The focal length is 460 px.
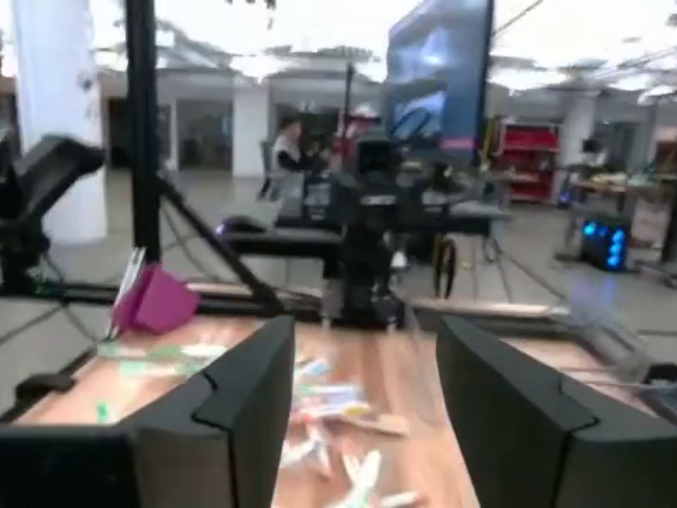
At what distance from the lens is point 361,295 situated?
2.546 feet

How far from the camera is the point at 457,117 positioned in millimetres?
1069

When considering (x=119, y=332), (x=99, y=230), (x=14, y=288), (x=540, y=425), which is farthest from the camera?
(x=99, y=230)

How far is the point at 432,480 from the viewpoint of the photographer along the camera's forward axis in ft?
1.40

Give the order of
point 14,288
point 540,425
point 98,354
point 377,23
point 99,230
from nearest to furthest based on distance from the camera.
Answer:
point 540,425 < point 98,354 < point 14,288 < point 99,230 < point 377,23

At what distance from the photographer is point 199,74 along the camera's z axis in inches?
187.74

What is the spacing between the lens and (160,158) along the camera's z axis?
73.2 cm

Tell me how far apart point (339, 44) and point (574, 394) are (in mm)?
5154

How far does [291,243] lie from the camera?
1129 millimetres

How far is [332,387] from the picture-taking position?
54.5cm

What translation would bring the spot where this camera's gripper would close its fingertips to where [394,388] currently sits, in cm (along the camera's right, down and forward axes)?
(6.4, 15.2, 47.6)

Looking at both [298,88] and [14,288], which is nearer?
[14,288]

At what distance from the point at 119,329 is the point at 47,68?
3.60 m

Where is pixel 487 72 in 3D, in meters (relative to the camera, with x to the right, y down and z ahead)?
(0.309, -0.377, 0.965)

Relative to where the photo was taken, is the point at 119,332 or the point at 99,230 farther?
the point at 99,230

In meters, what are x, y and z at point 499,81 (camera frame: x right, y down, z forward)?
(1.789, -1.918, 5.151)

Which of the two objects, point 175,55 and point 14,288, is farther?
point 175,55

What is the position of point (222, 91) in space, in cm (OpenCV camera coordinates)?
(-123.5, -172.4, 482.3)

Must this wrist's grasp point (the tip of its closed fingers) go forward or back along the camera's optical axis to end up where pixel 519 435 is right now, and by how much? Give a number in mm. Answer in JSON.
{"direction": "back", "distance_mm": 39}

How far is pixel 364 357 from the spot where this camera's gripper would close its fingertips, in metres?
0.57

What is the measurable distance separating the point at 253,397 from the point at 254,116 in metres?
5.13

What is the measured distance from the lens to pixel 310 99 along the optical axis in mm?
4884

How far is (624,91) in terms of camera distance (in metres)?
5.14

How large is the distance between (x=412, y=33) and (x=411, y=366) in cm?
107.8

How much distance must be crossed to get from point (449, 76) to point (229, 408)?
1173mm

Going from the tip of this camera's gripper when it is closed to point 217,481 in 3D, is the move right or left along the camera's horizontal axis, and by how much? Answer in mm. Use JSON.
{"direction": "left", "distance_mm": 21}

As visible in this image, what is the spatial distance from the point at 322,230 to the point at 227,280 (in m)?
0.36
